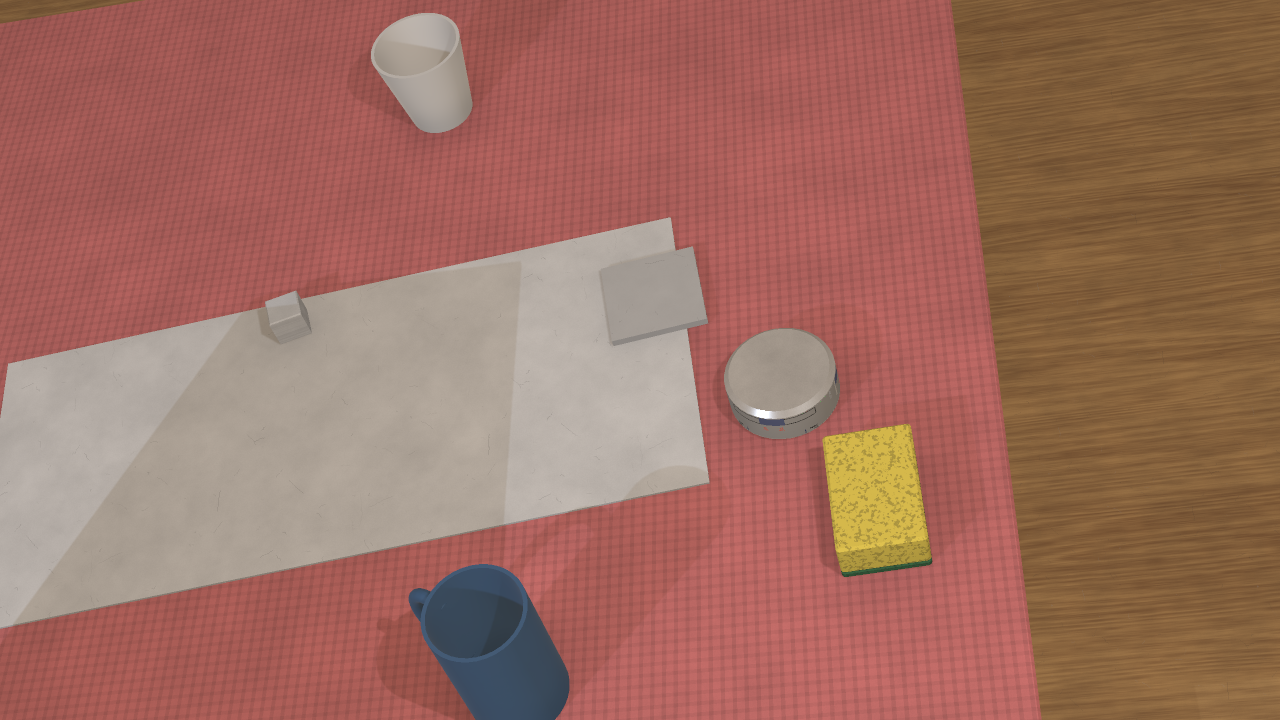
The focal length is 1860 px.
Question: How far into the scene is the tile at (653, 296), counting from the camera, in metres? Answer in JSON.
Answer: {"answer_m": 1.50}

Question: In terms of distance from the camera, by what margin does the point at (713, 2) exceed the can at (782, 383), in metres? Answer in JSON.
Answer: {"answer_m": 0.32}

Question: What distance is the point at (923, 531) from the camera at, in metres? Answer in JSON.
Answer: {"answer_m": 1.29}

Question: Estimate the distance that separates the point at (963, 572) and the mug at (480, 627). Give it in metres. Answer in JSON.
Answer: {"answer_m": 0.34}

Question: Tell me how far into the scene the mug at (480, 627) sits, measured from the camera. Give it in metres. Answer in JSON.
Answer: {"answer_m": 1.31}

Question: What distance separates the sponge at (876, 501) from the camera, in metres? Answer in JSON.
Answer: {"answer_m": 1.31}

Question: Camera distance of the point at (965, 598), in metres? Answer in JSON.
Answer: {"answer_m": 1.29}

